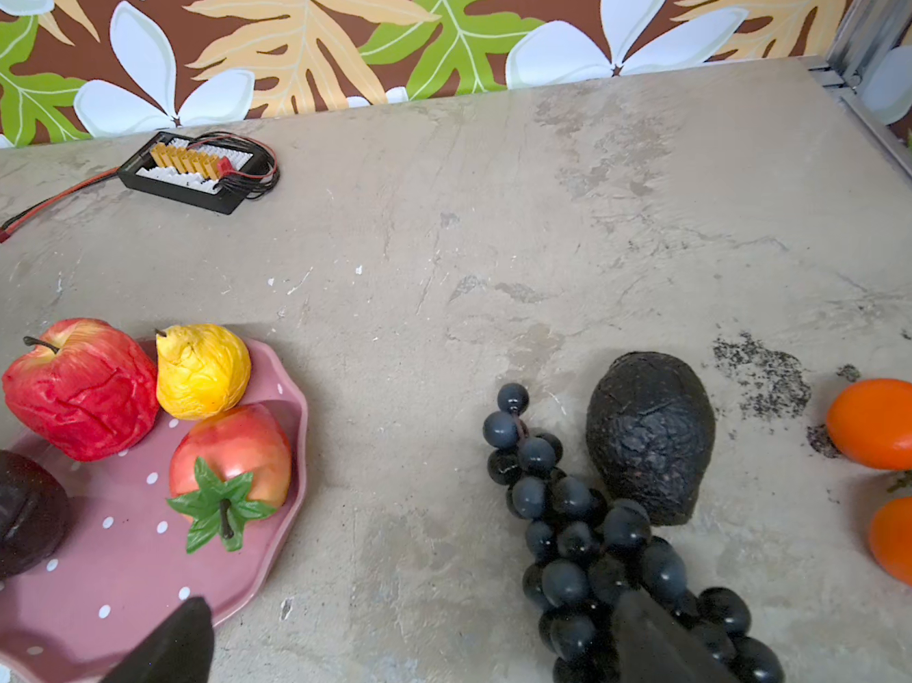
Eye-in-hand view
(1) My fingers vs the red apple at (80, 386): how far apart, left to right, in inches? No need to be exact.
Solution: Looks like 7 inches to the left.
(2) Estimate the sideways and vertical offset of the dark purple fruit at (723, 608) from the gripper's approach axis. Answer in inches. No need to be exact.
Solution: The gripper should go 5 inches to the right and 3 inches down.
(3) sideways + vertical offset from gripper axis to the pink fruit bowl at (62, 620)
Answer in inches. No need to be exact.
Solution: In the gripper frame, pointing the fingers straight at the pink fruit bowl at (62, 620) calls for a shift of 7 inches to the left and 5 inches down.
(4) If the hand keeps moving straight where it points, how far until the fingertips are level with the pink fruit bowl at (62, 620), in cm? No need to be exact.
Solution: 10 centimeters in the pointing direction.
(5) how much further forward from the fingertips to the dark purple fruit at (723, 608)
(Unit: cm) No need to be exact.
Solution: Still 6 centimeters.
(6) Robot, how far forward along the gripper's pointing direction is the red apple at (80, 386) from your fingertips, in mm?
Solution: The red apple at (80, 386) is 149 millimeters ahead.
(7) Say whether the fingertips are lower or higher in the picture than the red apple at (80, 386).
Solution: The fingertips are lower in the picture.
